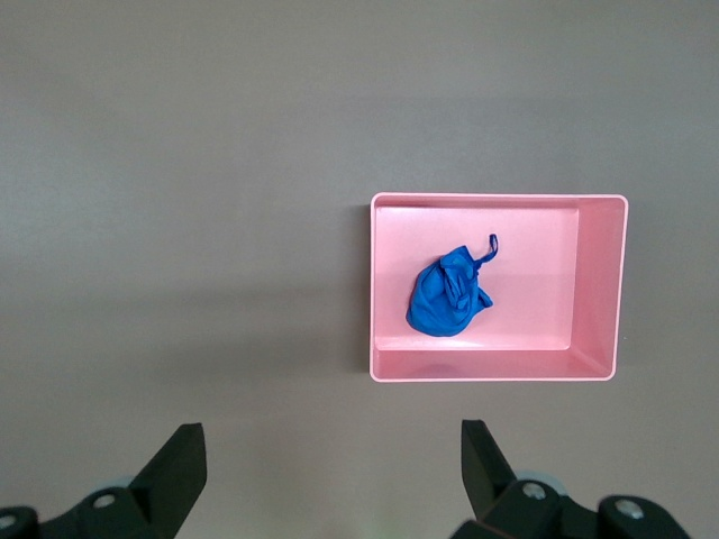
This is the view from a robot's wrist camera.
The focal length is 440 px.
| range to the point at (37, 468) | 68 centimetres |
| the point at (639, 144) camera distance | 62 centimetres |
| distance from the point at (637, 448) to the point at (639, 144) | 47 centimetres |
| distance camera to the point at (409, 176) | 62 centimetres |
| sensor-to-point at (69, 228) distance | 63 centimetres |
